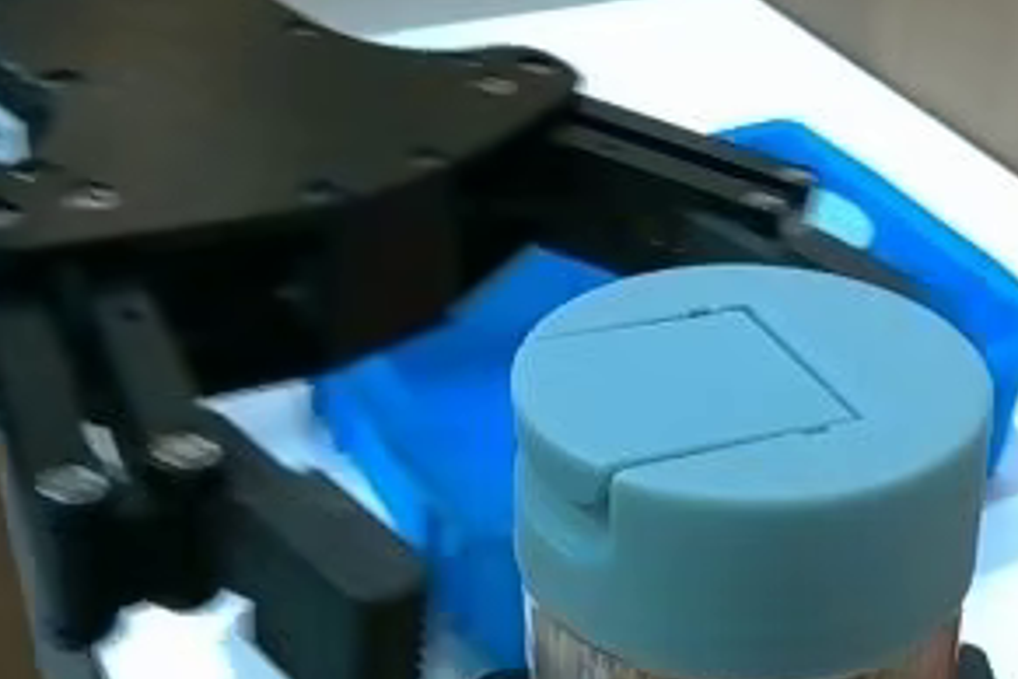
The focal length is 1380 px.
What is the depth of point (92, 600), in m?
0.132
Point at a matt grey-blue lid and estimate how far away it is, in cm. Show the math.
Position in the image: (750, 467)
Edge pixels: (519, 476), (984, 476)
Size in pixels = 984 - 519 = 465 px
Physical size ≈ 4.2 cm
Distance from the camera = focal length · physical size / size in pixels = 1380 · 4.2 / 465 = 12.5 cm
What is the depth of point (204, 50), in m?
0.187
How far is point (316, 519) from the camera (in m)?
0.128
